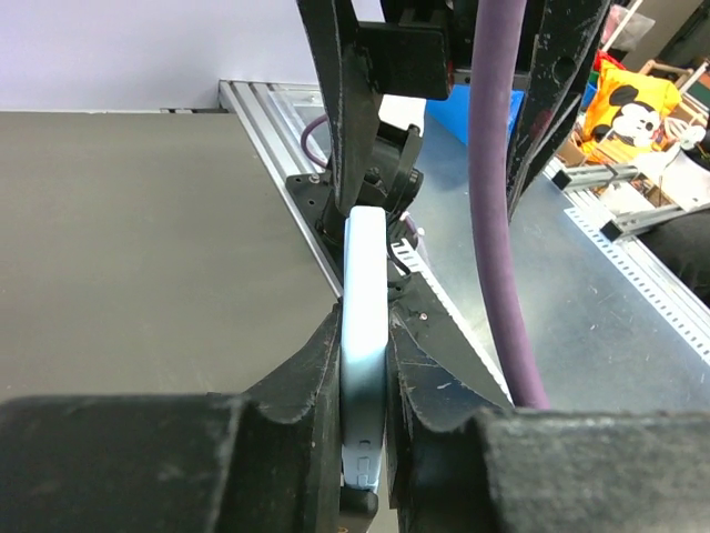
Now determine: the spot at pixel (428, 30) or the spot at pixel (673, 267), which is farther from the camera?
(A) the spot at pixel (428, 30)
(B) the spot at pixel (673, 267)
B
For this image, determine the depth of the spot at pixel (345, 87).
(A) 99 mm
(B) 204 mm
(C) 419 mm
B
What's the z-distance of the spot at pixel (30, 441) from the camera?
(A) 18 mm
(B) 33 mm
B
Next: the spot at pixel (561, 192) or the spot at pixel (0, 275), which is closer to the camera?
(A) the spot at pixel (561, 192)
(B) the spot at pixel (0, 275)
B
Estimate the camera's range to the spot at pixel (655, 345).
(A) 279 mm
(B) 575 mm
B
